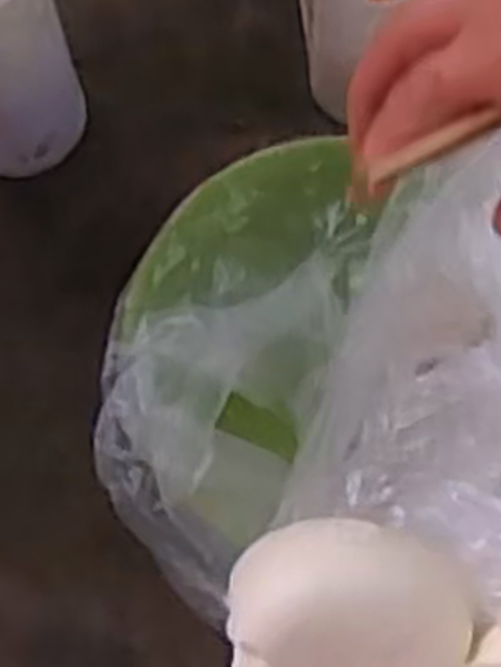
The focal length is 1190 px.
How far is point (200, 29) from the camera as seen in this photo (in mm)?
673

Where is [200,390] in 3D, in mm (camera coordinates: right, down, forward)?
(-21, 23, 489)

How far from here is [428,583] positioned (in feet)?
1.170

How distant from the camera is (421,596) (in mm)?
355

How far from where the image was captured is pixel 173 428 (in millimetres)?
461

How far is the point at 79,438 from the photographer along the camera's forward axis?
62.7cm

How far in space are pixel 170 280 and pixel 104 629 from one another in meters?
0.184

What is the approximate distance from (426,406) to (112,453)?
5.88 inches

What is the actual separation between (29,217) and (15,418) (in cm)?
10.9

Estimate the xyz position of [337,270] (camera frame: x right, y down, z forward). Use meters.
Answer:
(0.040, -0.030, 0.553)

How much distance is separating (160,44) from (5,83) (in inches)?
5.53

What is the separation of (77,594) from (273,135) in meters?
0.269

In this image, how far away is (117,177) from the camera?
0.646m

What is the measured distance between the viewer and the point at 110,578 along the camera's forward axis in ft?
2.017

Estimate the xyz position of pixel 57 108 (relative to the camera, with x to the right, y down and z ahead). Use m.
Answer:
(-0.098, -0.114, 0.588)

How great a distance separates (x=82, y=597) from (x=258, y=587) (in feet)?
0.868

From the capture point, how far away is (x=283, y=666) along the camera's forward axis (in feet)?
1.179

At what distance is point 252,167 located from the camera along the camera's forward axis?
1.897ft
